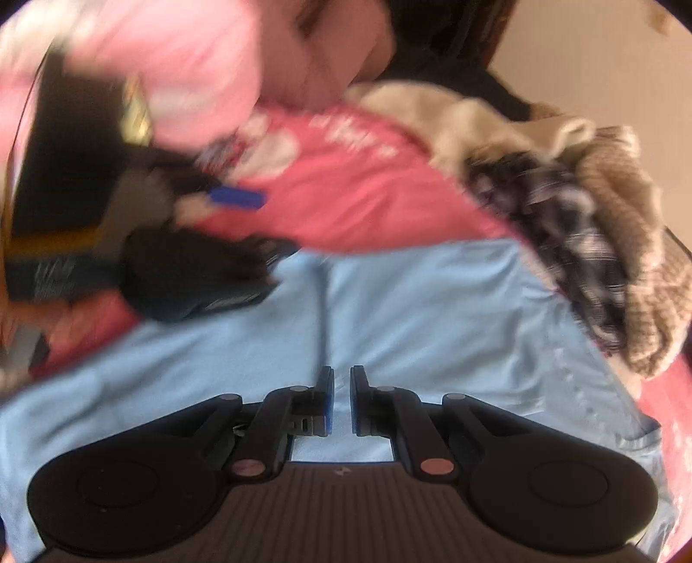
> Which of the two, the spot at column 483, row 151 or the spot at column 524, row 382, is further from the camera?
As for the spot at column 483, row 151 and the spot at column 524, row 382, the farther away is the spot at column 483, row 151.
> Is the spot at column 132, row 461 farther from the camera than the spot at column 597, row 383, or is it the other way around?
Out of the spot at column 132, row 461 and the spot at column 597, row 383, the one further from the camera is the spot at column 597, row 383.
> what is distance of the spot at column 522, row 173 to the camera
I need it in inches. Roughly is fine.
The camera sees the spot at column 522, row 173 at a depth of 12 in.
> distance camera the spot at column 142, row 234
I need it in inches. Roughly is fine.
From the lens, the spot at column 142, row 234 is about 4 in away.
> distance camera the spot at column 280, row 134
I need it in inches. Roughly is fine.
Looking through the camera, the spot at column 280, row 134 is about 14 in away.
